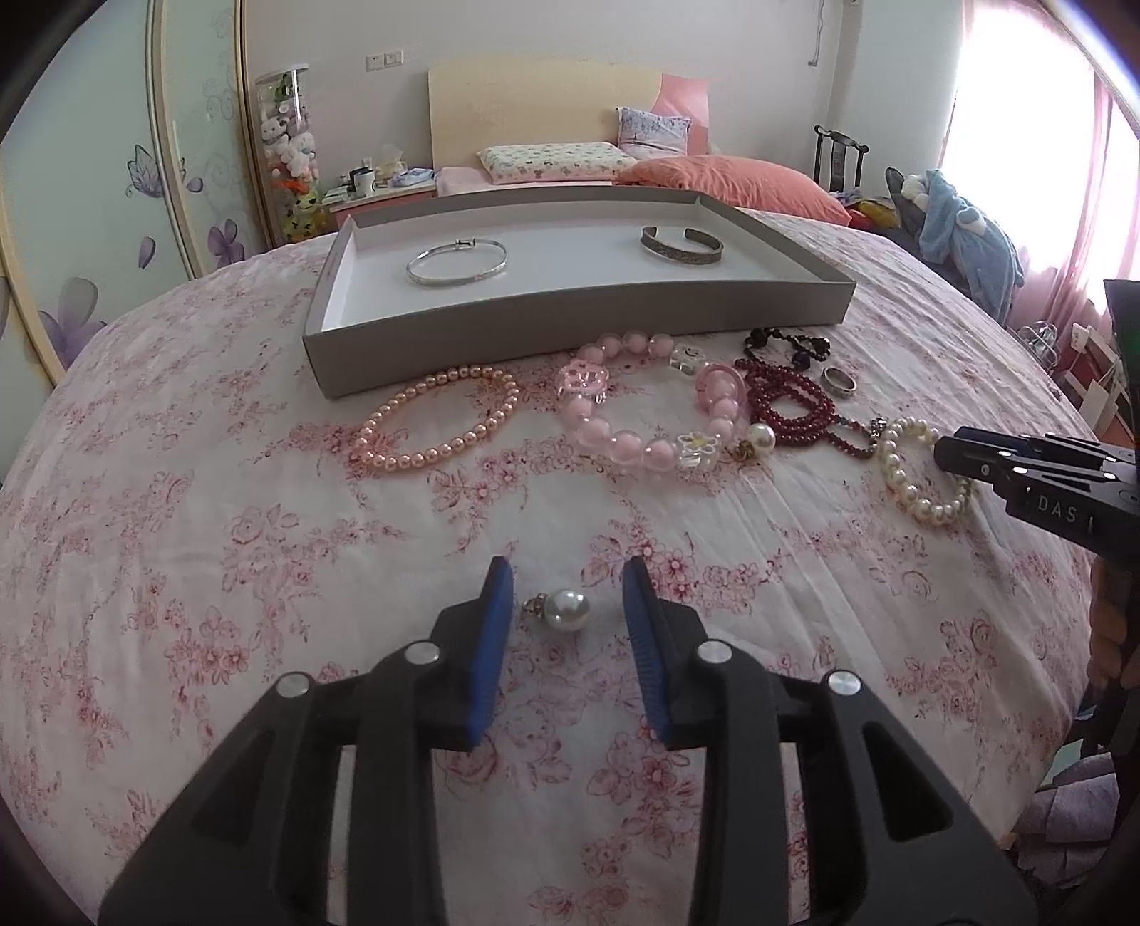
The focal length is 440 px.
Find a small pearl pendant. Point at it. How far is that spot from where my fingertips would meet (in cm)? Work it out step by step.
Where the fingertips would meet: at (567, 579), depth ≈ 13.1 cm
Small pearl pendant: at (563, 609), depth ≈ 12.1 cm
Ahead = object depth - fingertip depth = 12.1 - 13.1 = -1.0 cm
Right of the fingertips ≈ -0.1 cm
Down from the fingertips ≈ 0.7 cm
Straight-line distance = sqrt(ahead^2 + right^2 + down^2) = sqrt((-1.0)^2 + (-0.1)^2 + 0.7^2) = 1.2 cm
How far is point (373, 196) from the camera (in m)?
1.457
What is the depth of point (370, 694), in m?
0.062
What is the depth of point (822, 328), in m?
0.249
